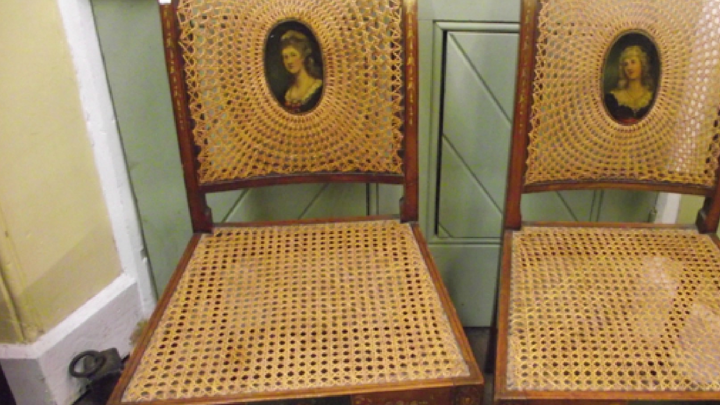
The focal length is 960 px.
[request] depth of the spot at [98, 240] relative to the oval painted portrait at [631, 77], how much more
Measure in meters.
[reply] The spot at [98, 240] is 0.24 meters farther back.
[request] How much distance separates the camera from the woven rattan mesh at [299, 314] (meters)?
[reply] Estimated at 1.36 meters.
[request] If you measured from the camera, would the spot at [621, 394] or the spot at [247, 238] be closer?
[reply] That's the spot at [621, 394].
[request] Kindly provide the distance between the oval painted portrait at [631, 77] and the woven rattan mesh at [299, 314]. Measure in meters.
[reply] 0.62 meters
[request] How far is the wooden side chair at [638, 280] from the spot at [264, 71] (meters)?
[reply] About 0.65 meters, straight-line.
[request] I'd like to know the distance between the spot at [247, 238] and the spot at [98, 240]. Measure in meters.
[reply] roughly 0.38 meters
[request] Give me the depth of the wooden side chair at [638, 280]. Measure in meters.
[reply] The depth is 1.45 meters.
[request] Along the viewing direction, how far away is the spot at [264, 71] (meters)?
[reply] About 1.44 meters from the camera.
